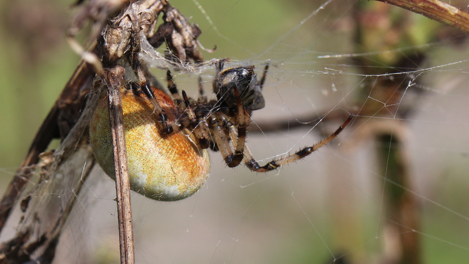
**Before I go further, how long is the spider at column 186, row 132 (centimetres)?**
2.8 centimetres

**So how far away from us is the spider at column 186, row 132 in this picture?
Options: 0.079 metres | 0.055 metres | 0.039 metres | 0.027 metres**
0.039 metres

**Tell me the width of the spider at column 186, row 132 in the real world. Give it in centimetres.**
1.3 centimetres

